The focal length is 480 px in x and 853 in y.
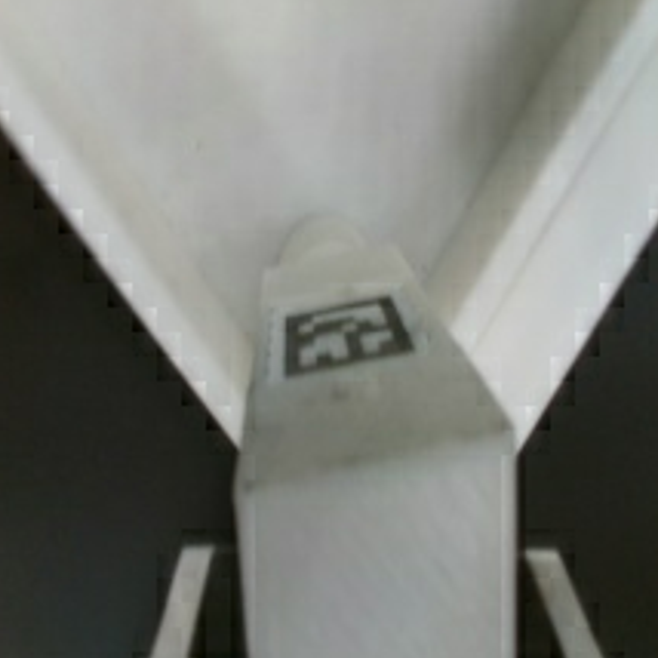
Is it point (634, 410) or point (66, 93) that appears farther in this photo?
point (634, 410)

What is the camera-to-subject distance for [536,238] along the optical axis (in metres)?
0.119

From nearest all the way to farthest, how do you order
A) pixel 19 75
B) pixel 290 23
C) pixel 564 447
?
pixel 19 75
pixel 290 23
pixel 564 447

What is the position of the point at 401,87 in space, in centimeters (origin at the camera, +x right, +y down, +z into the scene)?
(2.0, -3.8, 13.6)

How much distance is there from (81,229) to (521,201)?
0.103 m

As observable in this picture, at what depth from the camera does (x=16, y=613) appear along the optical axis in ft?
0.504

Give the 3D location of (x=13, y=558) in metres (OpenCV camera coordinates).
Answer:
(-0.097, 0.040, 0.150)

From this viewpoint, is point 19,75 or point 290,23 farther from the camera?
point 290,23

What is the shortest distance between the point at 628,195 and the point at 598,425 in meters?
0.056

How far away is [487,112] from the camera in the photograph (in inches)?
5.46

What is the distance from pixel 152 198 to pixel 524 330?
0.332ft

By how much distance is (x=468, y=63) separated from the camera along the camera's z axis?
0.447 ft

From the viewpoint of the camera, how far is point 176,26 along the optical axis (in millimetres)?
128

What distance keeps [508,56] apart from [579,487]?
0.084m

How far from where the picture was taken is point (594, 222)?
120 millimetres

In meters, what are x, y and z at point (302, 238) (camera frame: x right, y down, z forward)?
(-0.007, -0.014, 0.137)

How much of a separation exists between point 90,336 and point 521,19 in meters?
0.132

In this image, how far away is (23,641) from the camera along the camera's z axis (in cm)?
15.5

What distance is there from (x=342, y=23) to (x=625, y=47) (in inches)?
2.72

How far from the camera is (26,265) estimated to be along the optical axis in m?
0.136

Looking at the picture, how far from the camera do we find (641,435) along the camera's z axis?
0.530 feet

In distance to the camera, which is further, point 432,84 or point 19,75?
point 432,84

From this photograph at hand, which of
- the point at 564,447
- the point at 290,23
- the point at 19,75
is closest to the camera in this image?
the point at 19,75
